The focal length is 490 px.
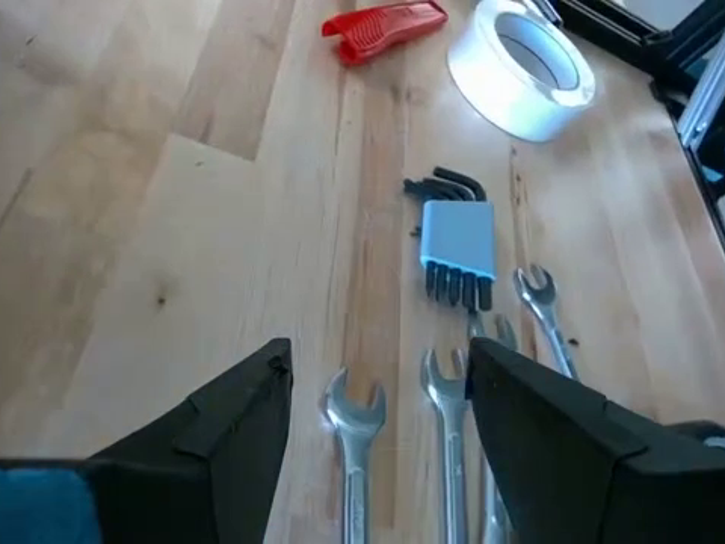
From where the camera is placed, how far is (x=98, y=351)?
177 millimetres

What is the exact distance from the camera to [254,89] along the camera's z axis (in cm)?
27.8

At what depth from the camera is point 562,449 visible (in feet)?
0.23

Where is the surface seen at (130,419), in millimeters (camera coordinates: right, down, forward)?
(-83, 53, 171)

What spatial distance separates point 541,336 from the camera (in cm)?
28.4

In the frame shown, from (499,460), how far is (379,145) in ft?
0.78

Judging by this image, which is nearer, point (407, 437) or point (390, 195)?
point (407, 437)

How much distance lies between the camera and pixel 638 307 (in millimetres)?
340

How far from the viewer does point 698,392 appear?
1.062 feet

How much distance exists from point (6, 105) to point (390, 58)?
242 mm

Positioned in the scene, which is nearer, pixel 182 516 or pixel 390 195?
pixel 182 516

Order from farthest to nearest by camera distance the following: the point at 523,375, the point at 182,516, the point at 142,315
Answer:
1. the point at 142,315
2. the point at 523,375
3. the point at 182,516

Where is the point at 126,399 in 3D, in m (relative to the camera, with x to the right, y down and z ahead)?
(-0.086, 0.046, 0.173)

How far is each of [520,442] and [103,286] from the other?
0.17 meters

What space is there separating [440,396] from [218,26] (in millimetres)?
247

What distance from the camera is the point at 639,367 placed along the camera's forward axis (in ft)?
1.01

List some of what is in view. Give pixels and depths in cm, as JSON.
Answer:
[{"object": "silver wrenches", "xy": [355, 440], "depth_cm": 20.2}]

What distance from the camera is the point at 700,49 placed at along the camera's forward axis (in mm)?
530
